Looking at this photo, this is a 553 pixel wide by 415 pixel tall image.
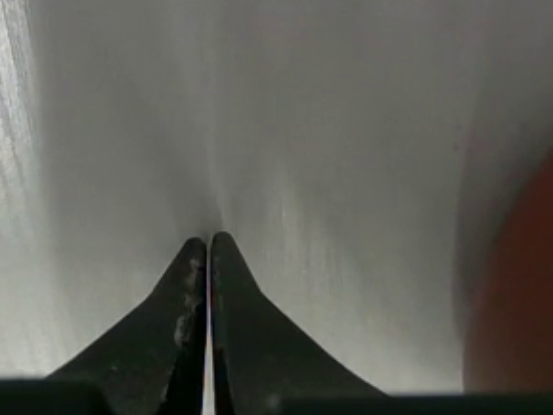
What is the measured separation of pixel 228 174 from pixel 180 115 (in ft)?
0.051

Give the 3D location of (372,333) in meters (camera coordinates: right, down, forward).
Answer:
(0.021, 0.028, 0.170)

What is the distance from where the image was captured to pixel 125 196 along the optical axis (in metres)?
0.140

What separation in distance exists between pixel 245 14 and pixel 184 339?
0.060m

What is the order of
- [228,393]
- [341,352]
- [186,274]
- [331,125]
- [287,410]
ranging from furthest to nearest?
[341,352] → [331,125] → [186,274] → [228,393] → [287,410]

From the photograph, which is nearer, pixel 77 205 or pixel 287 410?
pixel 287 410

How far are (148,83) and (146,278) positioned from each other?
42mm

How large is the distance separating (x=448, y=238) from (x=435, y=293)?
14 mm

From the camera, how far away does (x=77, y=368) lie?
84mm

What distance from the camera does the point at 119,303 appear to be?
15.2 cm

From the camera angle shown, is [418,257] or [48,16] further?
[418,257]

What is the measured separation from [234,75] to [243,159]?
1.7 cm

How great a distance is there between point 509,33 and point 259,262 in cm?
6.5

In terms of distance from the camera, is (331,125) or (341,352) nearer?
(331,125)

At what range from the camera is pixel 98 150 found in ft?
0.441

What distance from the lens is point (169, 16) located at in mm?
125

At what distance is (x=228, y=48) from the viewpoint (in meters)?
0.130

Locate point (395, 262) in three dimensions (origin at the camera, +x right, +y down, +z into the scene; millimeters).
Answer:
(24, 11, 161)

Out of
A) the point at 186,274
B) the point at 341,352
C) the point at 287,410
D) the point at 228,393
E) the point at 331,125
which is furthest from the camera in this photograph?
the point at 341,352

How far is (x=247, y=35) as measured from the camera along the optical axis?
0.130 meters

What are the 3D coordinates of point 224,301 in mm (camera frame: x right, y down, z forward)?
(-7, 13, 106)

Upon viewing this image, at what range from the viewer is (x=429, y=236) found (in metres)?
0.159

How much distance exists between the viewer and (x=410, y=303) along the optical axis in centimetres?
16.8
